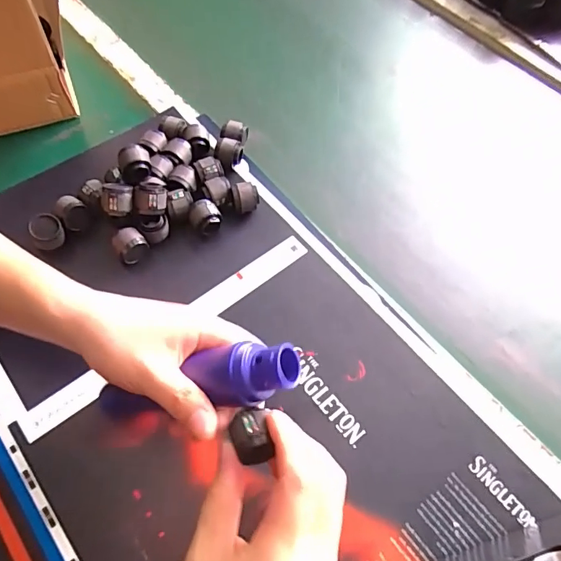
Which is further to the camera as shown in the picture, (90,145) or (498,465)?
(90,145)

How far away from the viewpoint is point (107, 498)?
1.104 ft

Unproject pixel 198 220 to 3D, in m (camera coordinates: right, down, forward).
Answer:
(-0.080, -0.058, 0.439)

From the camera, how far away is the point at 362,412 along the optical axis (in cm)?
38.1

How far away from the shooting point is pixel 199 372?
11.45 inches

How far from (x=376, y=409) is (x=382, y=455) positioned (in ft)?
0.12

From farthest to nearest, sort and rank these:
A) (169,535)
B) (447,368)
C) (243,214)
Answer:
(243,214) > (447,368) > (169,535)

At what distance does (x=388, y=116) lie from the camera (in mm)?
579

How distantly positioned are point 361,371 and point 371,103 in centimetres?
38.0

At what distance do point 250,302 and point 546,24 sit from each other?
60.6cm

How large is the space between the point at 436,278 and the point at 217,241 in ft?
0.74

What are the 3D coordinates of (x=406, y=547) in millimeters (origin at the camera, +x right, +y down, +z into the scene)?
(93, 198, 338)

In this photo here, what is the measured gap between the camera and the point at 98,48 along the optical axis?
0.59m

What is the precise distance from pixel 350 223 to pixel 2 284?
33.1 centimetres

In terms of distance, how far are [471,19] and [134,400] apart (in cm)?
68.8

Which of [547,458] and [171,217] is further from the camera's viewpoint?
[171,217]

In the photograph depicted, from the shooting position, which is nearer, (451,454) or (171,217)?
(451,454)

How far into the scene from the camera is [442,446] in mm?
373

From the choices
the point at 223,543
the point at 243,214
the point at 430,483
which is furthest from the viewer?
the point at 243,214

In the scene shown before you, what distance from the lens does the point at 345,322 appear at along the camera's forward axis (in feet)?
1.36

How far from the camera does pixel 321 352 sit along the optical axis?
0.40 metres

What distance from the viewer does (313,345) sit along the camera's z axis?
1.332 feet

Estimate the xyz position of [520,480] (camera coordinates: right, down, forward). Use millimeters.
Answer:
(189, 158, 364)
